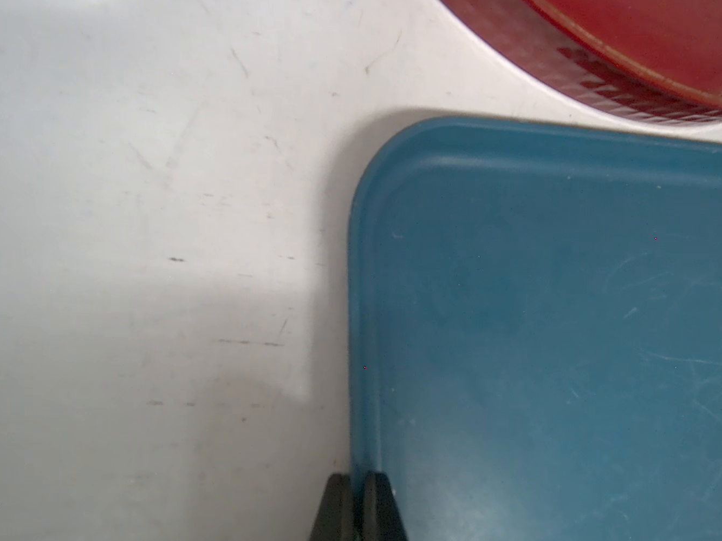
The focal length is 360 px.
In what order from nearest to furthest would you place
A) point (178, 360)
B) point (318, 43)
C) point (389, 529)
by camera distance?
1. point (389, 529)
2. point (178, 360)
3. point (318, 43)

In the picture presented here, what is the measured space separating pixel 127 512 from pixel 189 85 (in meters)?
0.104

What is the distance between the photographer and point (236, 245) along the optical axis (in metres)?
0.099

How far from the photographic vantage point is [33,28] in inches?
3.79

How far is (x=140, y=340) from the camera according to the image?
0.091 metres

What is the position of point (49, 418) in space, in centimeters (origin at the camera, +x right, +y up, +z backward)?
(-7.3, -3.3, -8.5)

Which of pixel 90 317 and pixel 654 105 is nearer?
pixel 90 317

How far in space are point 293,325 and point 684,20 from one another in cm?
19.1

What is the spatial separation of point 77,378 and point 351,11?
0.123 meters

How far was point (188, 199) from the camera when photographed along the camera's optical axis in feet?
0.323

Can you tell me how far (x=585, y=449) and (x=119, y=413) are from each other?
0.128m

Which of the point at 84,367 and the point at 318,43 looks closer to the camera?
the point at 84,367

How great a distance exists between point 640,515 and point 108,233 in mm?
168

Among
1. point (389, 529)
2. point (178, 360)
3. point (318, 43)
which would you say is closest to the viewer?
point (389, 529)

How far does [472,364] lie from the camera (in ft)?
0.346

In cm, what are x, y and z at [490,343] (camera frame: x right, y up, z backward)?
(3.9, -2.0, -10.7)

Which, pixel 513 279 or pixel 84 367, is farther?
pixel 513 279

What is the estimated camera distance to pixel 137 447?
0.088m

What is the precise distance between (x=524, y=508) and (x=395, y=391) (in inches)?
1.92

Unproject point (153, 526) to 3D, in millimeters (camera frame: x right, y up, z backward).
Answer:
(-50, -58, -87)

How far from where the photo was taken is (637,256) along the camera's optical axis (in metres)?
0.123

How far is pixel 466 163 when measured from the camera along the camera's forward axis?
116 mm

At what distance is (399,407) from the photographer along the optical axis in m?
0.100
